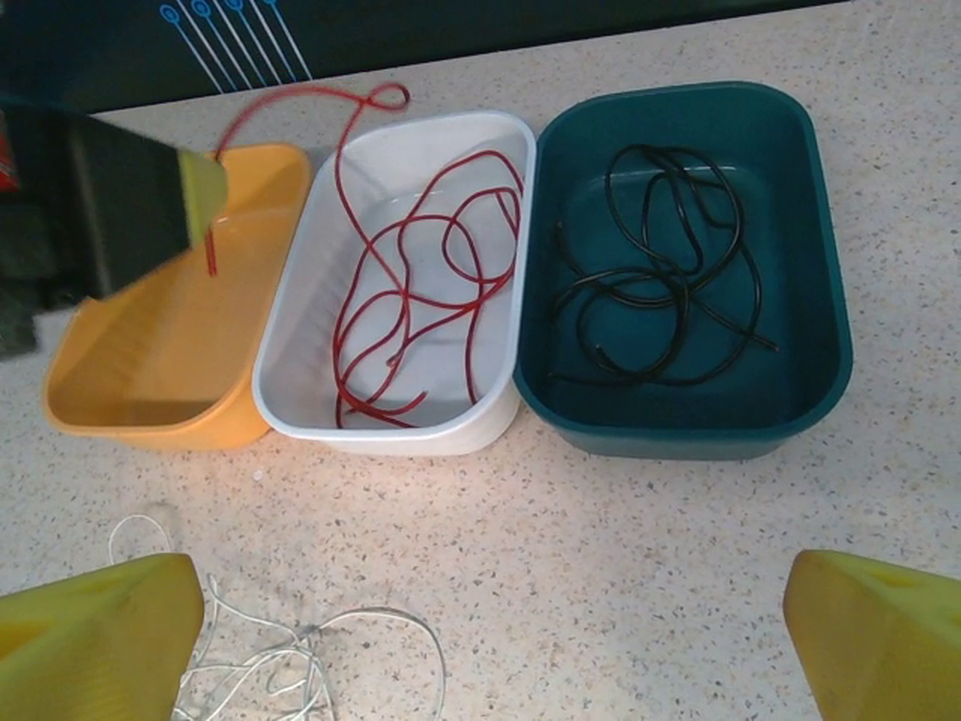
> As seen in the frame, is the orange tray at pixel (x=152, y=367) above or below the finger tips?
above
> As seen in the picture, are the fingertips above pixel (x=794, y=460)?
no
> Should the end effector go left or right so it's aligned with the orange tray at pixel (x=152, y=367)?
left
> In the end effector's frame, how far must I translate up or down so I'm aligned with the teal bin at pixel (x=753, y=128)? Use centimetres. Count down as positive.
-4.3
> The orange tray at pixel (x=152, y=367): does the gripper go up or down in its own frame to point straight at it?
down
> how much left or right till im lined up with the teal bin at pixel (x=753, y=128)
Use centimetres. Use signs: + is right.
17.2
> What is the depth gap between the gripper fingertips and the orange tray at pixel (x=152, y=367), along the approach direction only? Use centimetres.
34.0
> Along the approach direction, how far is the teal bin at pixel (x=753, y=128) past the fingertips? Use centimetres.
34.0
